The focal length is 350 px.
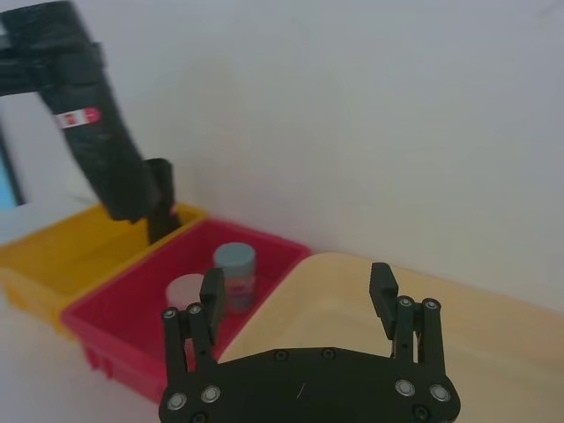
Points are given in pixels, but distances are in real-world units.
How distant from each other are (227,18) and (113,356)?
0.388 meters

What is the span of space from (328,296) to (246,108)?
0.878 ft

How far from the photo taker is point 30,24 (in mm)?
224

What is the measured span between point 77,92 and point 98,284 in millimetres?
220

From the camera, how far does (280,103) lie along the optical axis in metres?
0.422

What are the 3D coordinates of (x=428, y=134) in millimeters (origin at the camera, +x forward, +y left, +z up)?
(348, -146, 77)

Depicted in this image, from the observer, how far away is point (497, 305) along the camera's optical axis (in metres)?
0.366

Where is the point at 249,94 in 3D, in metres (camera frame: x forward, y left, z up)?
(0.439, 0.043, 0.148)

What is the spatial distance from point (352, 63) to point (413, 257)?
8.99 inches

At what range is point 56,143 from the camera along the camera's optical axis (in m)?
0.697

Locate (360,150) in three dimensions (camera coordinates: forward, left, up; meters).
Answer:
(0.392, -0.087, 0.069)

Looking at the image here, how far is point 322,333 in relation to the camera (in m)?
0.419

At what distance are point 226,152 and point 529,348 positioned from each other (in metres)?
0.432

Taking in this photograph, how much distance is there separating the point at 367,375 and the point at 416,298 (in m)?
0.331

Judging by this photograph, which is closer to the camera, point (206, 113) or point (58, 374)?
point (58, 374)

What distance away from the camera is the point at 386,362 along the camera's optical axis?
4.40 inches

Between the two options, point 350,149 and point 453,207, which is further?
point 350,149

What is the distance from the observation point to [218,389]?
10.5 centimetres

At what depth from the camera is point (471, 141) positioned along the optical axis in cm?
32.8

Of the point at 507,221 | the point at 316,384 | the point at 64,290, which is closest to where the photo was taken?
the point at 316,384

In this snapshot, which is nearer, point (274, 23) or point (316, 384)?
point (316, 384)

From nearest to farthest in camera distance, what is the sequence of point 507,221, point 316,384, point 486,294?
1. point 316,384
2. point 507,221
3. point 486,294

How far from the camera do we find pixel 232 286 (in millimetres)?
414
